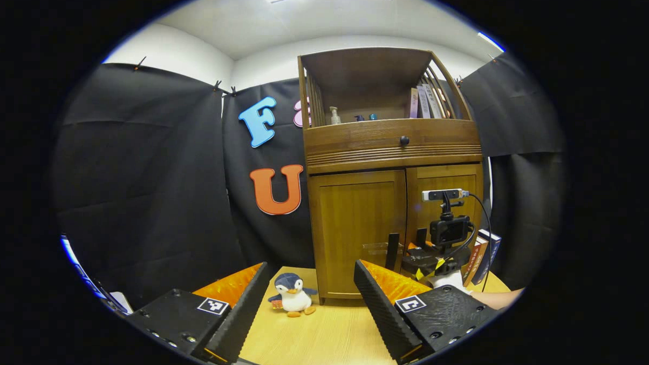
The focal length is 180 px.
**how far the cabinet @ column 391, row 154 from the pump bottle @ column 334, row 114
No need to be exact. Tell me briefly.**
Around 42 cm.

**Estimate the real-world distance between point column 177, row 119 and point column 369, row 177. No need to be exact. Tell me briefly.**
Roughly 92 cm.

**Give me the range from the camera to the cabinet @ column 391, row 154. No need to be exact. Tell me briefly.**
40 cm.

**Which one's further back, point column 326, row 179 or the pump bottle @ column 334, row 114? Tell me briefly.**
The pump bottle @ column 334, row 114, by depth.

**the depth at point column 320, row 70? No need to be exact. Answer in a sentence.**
It's about 58 cm away.

